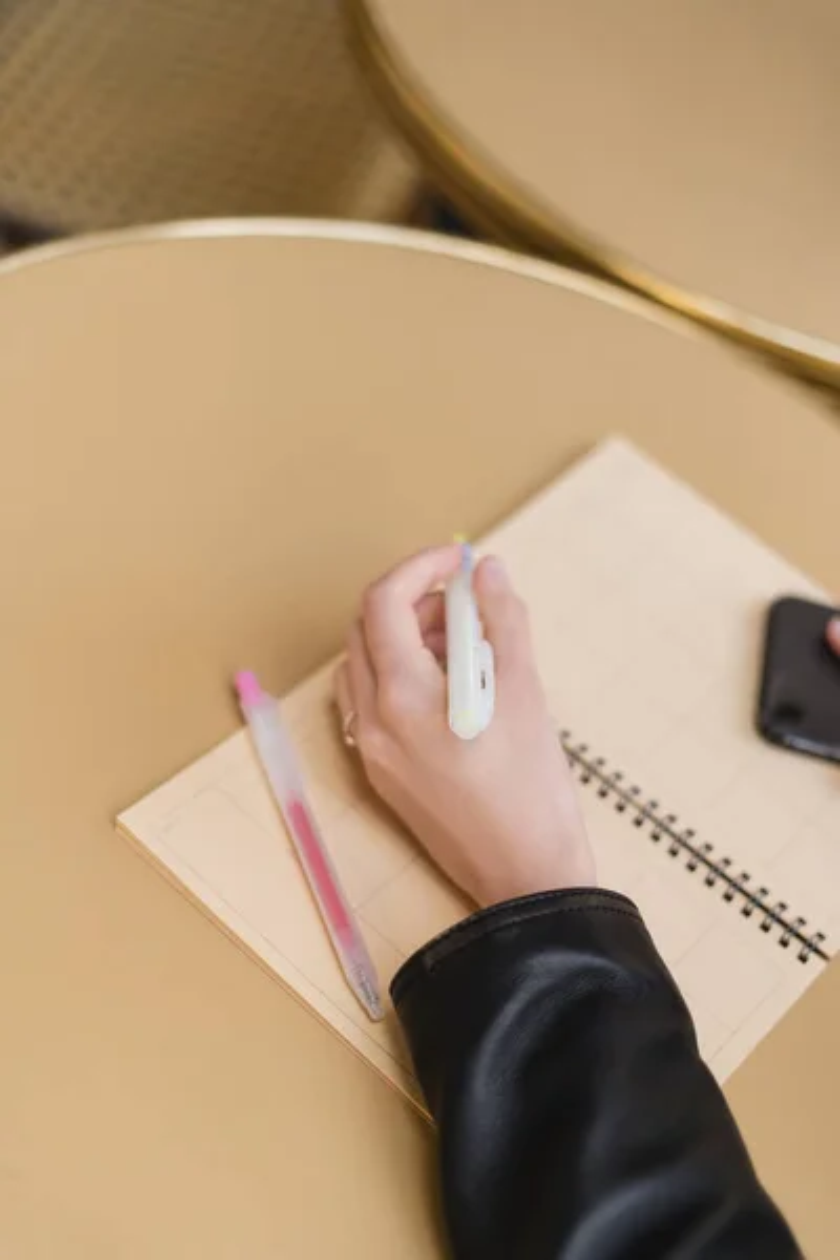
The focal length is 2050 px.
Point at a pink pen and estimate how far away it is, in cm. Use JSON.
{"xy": [307, 841], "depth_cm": 77.3}
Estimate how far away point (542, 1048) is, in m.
0.712
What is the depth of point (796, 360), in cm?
100.9
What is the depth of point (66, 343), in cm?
91.2
